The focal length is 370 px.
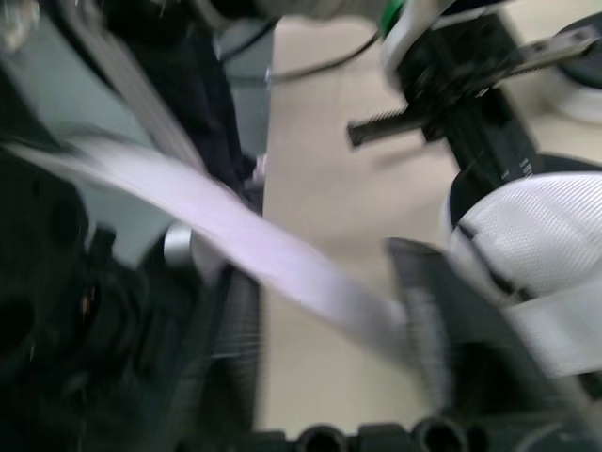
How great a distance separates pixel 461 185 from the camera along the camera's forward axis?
0.169 meters

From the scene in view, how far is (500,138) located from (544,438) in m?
0.140

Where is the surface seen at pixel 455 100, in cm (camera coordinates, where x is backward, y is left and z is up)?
(-16.7, -6.9, 5.9)

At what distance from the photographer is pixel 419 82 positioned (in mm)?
177

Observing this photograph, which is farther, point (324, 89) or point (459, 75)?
point (324, 89)

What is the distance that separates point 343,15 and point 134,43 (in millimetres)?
156

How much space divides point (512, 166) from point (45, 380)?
0.634 feet

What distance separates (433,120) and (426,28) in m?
0.043

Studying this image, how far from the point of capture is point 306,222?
235 millimetres

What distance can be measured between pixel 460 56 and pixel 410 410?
0.497 feet

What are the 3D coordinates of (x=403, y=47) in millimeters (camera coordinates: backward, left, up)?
(-176, -48, 87)

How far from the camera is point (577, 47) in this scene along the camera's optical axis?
0.531 feet

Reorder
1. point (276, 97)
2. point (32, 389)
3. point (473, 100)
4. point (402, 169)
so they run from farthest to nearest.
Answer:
point (276, 97)
point (402, 169)
point (473, 100)
point (32, 389)

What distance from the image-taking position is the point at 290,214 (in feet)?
0.800

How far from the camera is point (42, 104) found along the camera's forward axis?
22.2 cm

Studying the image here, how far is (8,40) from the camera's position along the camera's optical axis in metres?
0.193

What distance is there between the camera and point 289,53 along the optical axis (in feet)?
1.148

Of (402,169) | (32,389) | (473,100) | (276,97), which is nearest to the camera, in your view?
(32,389)

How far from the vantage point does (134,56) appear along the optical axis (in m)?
0.269

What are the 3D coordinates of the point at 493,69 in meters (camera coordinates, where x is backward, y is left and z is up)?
(-0.153, -0.080, 0.067)

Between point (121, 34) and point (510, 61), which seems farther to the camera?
point (121, 34)

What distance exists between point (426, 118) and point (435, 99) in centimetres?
1.4
